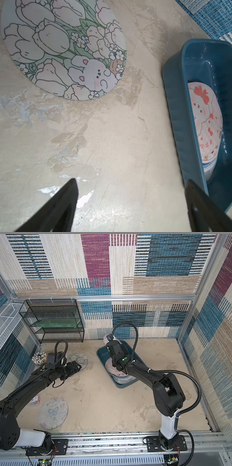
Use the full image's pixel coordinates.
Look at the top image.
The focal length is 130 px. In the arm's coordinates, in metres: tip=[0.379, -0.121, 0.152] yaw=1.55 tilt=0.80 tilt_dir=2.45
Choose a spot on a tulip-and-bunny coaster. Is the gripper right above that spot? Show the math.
Tulip-and-bunny coaster: pixel (63, 45)
Spot straight below the gripper: (90, 156)
Offset right in the image ≈ -0.047 m
Offset up in the image ≈ 0.153 m
Image right, in the arm's axes = (cos(yaw), sin(yaw)) = (cos(1.55), sin(1.55)) = (0.021, 1.000)
Image up, in the arm's axes = (-sin(yaw), cos(yaw)) = (-1.000, 0.021)
Move = offset right × image right + offset up × image up = -0.047 × (0.021, 1.000) + 0.153 × (-1.000, 0.021) = (-0.154, -0.044) m
Target = tip + move = (0.379, -0.121) + (-0.154, -0.044) = (0.225, -0.165) m
Distance to move = √((-0.154)² + (-0.044)²) = 0.160 m
Lined up (within 0.02 m)? 0.160 ≥ 0.02, so no
